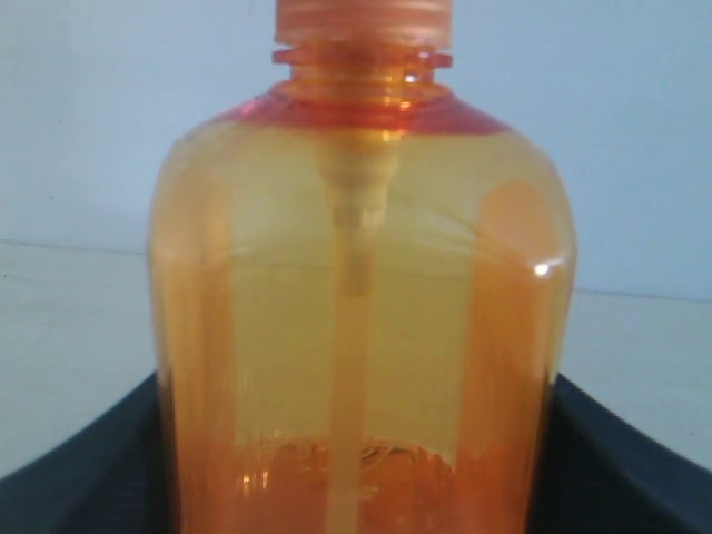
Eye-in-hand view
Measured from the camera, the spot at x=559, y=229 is 0.45 meters away.
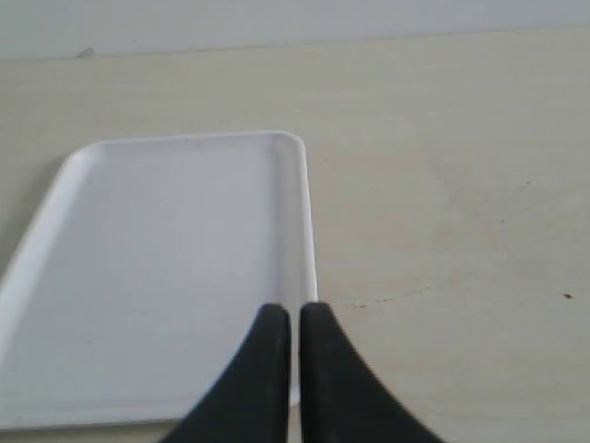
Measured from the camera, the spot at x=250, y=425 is 0.08 meters away.
